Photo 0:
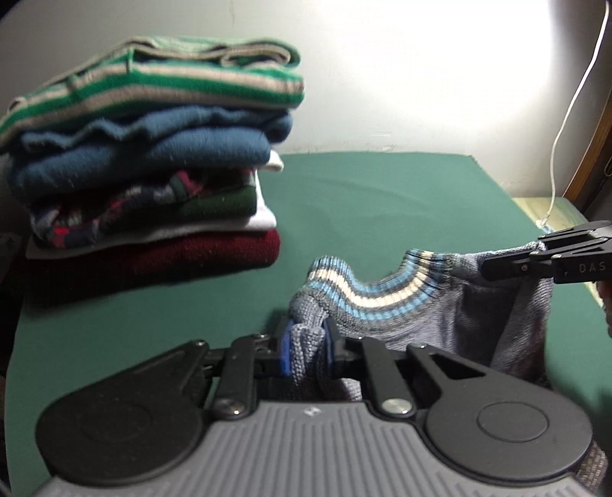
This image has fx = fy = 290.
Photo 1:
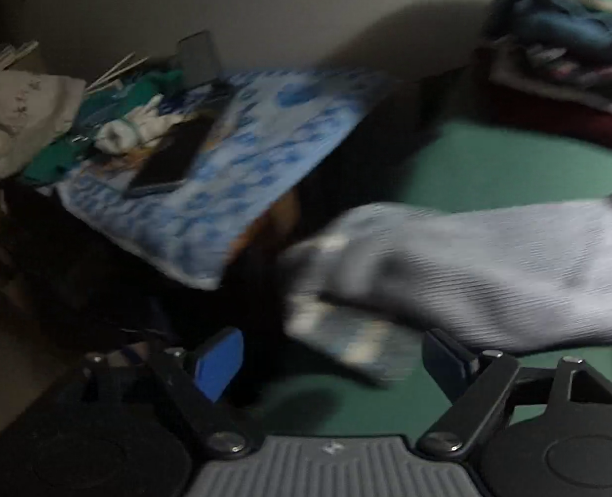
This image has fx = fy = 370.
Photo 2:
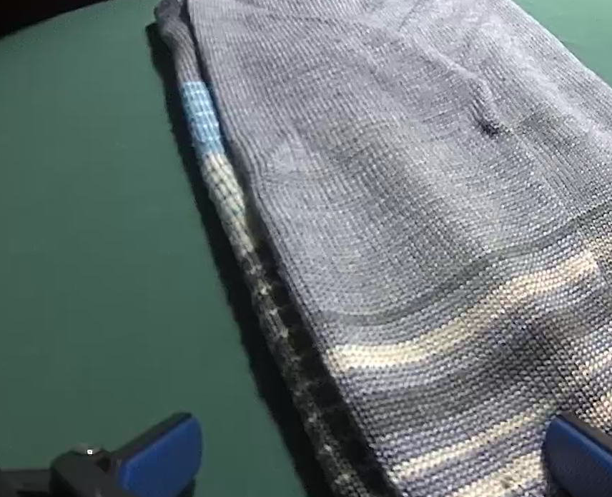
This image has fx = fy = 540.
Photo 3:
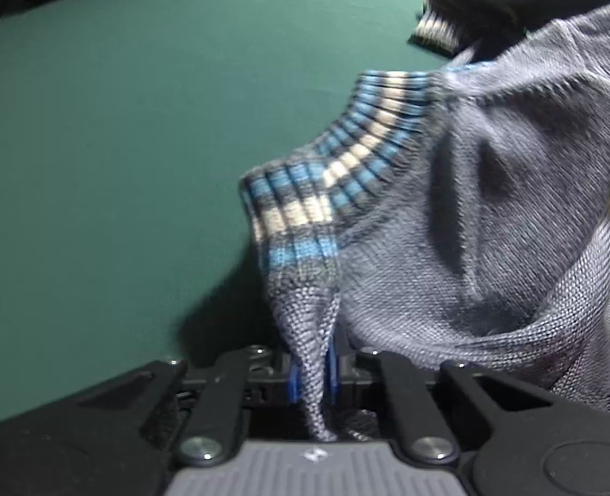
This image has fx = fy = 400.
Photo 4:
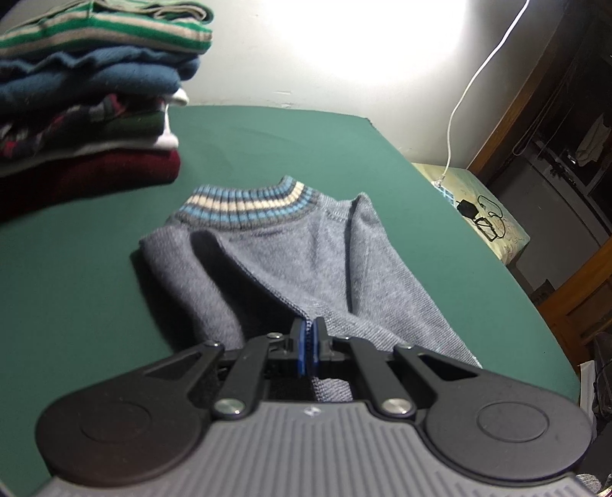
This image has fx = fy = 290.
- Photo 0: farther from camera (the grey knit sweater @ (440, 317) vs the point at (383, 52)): the point at (383, 52)
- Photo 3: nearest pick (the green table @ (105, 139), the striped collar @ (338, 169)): the striped collar
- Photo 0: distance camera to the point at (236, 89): 6.5 in
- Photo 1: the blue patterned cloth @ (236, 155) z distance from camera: 16.3 in
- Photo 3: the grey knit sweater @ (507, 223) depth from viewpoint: 5.9 in
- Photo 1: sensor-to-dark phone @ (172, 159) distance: 16.9 in
